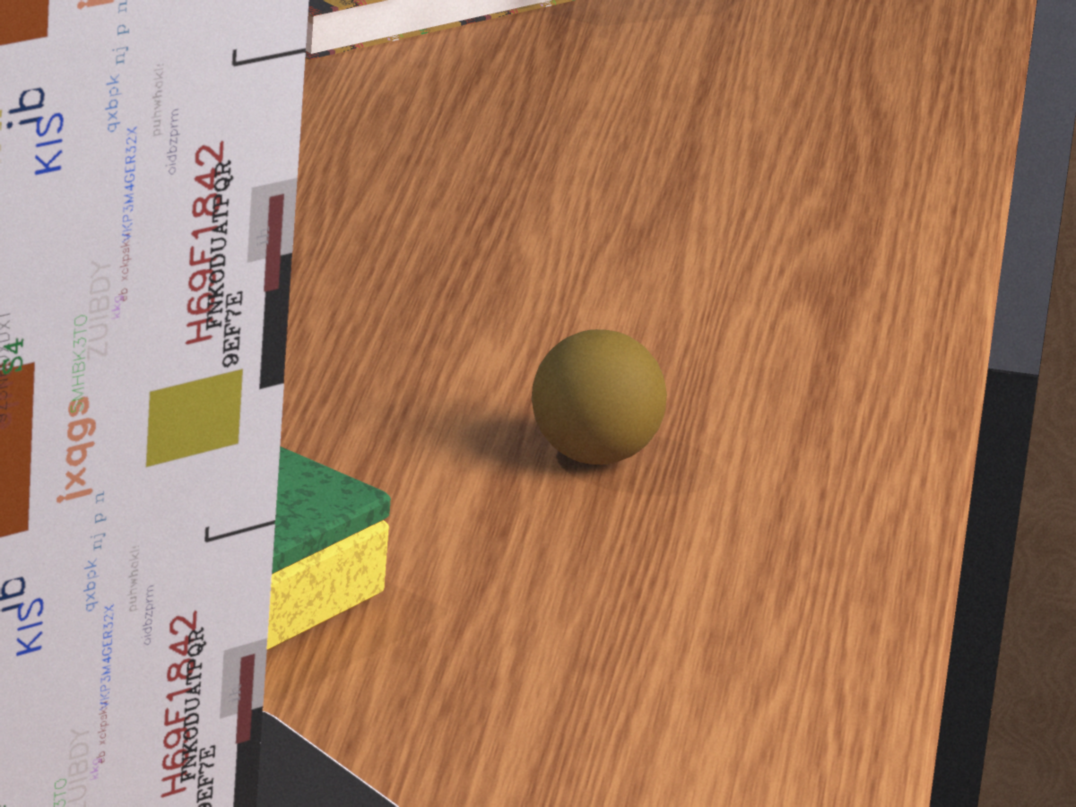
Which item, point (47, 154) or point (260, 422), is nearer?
point (47, 154)

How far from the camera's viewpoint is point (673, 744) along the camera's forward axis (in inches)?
38.84

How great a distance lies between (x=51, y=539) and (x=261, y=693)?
0.057m

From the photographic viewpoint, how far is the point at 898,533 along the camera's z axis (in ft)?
3.564

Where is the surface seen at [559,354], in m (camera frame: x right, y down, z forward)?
(0.005, -0.012, 1.094)

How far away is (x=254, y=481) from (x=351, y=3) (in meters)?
0.609

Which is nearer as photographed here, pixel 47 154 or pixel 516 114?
pixel 47 154

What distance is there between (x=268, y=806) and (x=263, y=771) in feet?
0.046

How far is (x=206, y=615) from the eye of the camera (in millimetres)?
743

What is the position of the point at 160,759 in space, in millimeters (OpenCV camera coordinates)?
(-61, 57, 749)

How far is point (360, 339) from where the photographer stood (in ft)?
3.803

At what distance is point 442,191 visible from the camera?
1249 mm

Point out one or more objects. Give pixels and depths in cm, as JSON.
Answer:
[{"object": "ball", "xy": [599, 396], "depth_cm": 108.6}]

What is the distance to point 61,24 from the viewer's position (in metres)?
0.678

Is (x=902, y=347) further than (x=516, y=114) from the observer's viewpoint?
No

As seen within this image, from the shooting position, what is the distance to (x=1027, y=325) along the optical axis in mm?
3320

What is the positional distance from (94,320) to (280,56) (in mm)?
49

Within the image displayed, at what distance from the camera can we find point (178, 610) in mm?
738
